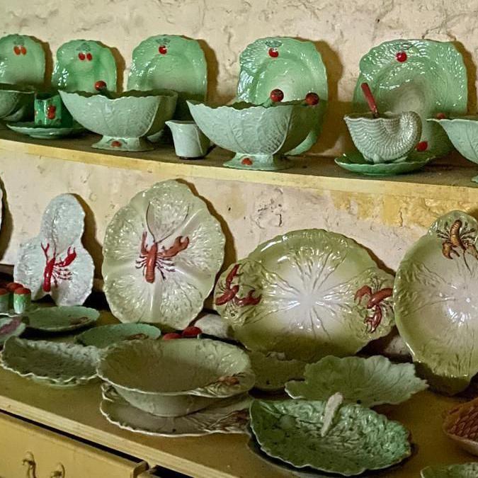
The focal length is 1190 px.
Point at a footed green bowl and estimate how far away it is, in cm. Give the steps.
Pixel: (256, 130)
Opposite edges: (195, 123), (309, 132)
Span in the image = sqrt((309 - 195)^2 + (132 - 123)^2) = 114 px
Real span: about 20.3 cm
Distance = focal length * real span / span in the image = 1190 * 20.3 / 114 = 211.9 cm
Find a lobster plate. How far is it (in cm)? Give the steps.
Pixel: (58, 255)
Opposite edges: (57, 304), (64, 194)
Span in the image = sqrt((64 - 57)^2 + (304 - 194)^2) = 110 px
Real span: about 24.3 cm
Distance = focal length * real span / span in the image = 1190 * 24.3 / 110 = 262.9 cm
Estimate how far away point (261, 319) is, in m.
2.332
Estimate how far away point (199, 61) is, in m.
2.428
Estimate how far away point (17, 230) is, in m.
2.771
